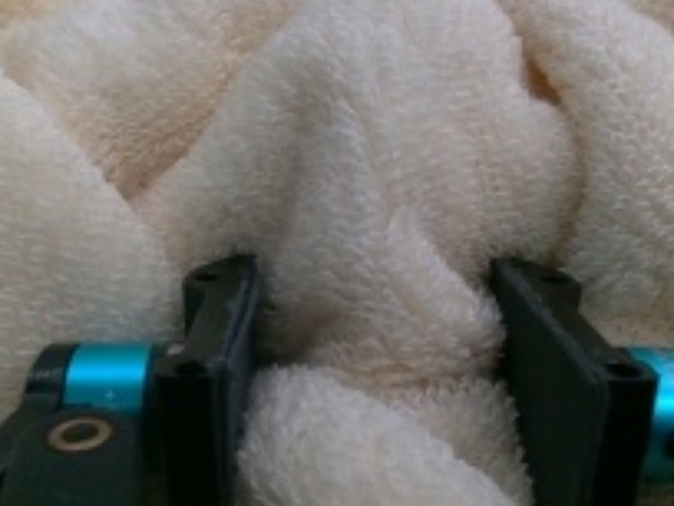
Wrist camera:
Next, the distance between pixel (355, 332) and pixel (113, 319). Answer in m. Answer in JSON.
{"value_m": 0.034}
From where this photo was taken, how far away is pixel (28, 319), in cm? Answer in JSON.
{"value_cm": 9.7}
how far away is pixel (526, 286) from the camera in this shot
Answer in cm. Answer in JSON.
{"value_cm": 9.9}
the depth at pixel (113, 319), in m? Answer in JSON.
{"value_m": 0.101}
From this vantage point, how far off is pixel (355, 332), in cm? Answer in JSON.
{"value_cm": 10.1}
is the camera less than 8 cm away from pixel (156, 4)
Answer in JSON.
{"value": false}
